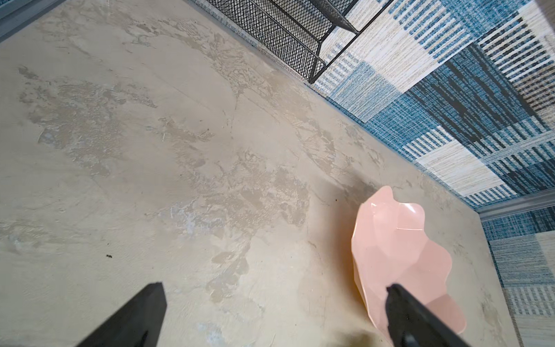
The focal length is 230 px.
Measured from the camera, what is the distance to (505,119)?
1.785 ft

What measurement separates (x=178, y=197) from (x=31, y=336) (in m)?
0.154

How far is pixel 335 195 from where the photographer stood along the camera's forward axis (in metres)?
0.436

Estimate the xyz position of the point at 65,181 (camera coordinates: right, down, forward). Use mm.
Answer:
(-214, 8, 230)

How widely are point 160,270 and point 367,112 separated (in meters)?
0.549

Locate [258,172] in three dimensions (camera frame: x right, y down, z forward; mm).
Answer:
(-30, -2, 361)

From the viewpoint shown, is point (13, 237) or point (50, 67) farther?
point (50, 67)

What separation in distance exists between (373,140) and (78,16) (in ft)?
1.954

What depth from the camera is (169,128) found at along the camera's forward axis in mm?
309

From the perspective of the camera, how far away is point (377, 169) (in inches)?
21.50

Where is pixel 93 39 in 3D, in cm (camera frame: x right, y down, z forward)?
(-24.5, -16.6, 29.8)

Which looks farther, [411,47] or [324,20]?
[411,47]

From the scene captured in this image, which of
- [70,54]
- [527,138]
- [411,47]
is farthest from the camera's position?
[527,138]

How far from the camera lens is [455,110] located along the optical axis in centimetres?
54.8

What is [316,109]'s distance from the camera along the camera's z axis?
1.663ft

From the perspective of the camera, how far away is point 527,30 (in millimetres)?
405

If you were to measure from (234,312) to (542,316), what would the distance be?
2.775 ft

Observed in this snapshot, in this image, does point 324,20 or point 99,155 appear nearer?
point 99,155

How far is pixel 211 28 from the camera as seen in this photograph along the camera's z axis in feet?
1.404

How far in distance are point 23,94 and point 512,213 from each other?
1.152m

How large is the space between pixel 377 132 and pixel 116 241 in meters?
0.615

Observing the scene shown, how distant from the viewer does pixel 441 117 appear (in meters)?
0.567

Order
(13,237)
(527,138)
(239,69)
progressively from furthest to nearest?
(527,138), (239,69), (13,237)
